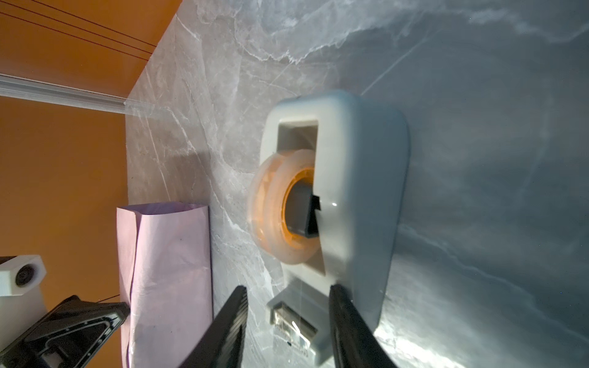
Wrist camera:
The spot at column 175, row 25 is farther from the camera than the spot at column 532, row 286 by 256 mm.
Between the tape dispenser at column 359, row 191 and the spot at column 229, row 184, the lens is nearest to the tape dispenser at column 359, row 191.
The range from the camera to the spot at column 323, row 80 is 136 mm.
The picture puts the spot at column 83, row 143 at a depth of 653 mm.
